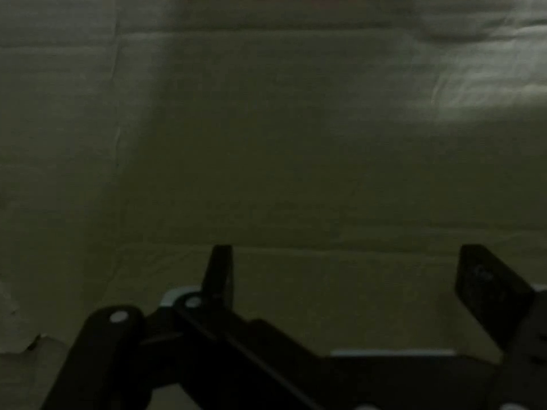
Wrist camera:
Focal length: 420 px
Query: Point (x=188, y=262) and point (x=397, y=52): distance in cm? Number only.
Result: 13.4
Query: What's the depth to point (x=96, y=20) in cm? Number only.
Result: 19.7
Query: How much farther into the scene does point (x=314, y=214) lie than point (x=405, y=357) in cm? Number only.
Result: 9.7
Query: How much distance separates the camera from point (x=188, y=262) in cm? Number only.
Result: 20.2
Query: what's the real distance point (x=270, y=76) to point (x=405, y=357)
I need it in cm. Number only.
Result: 13.6
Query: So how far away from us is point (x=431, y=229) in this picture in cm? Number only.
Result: 18.6
